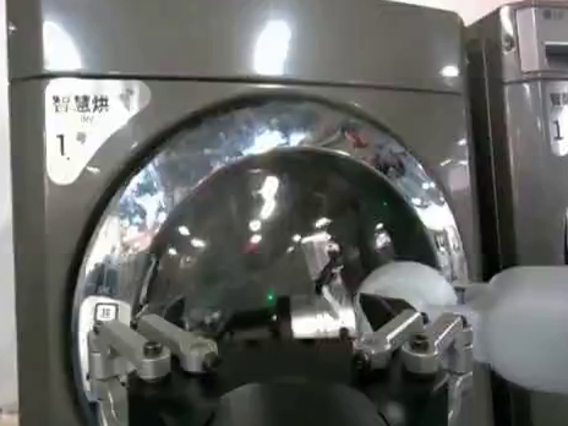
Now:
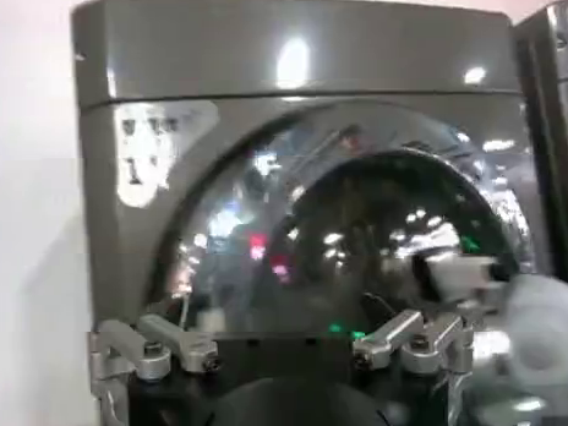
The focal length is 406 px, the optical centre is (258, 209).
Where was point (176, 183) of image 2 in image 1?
[105, 162]
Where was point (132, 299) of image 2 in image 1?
[55, 275]
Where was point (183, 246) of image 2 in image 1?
[107, 226]
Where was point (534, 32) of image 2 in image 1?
[485, 33]
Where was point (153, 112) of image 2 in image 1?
[85, 89]
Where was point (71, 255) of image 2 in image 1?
hidden
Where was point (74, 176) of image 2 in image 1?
hidden
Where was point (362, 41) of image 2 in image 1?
[308, 30]
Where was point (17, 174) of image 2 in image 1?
out of view
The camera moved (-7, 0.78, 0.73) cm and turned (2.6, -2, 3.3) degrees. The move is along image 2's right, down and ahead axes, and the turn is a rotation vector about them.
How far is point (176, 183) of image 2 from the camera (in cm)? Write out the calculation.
Match in image 1: (105, 162)
Lens distortion: small
With the camera's turn undone = (105, 162) rotated by (-2.6, 2, -3.3) degrees = (120, 189)
Shift in x = 120 - 176 = -56 px
Pixels from centre = 120 - 258 = -138 px
Depth = (focal length * move right - pixels from centre * move ahead) / shift = (406 * (-7) - (-138) * 0.73) / (-56) = (-2842 - (-100.74)) / (-56) = -2741.26 / (-56) = 49.0 cm
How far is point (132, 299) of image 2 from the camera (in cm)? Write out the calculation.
Match in image 1: (55, 275)
Lens distortion: small
With the camera's turn undone = (55, 275) rotated by (-2.6, 2, -3.3) degrees = (75, 304)
Shift in x = 75 - 132 = -57 px
Pixels from centre = 75 - 258 = -183 px
Depth = (focal length * move right - pixels from centre * move ahead) / shift = (406 * (-7) - (-183) * 0.73) / (-57) = (-2842 - (-133.59)) / (-57) = -2708.41 / (-57) = 47.5 cm
